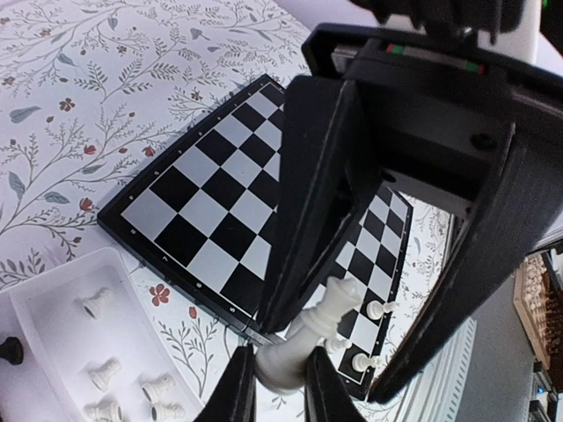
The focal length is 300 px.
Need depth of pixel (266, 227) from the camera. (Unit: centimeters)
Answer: Pixel (266, 227) sits about 26.6 cm away.
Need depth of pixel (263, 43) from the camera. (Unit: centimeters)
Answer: Pixel (263, 43) sits about 43.3 cm away.
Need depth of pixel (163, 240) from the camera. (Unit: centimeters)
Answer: Pixel (163, 240) sits about 21.4 cm away.
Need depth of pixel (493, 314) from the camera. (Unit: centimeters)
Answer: Pixel (493, 314) sits about 45.8 cm away.
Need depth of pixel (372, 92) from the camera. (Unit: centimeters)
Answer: Pixel (372, 92) sits about 7.8 cm away.
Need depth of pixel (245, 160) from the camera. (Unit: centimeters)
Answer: Pixel (245, 160) sits about 28.7 cm away.
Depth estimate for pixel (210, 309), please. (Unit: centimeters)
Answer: It's roughly 21.1 cm from the lens.
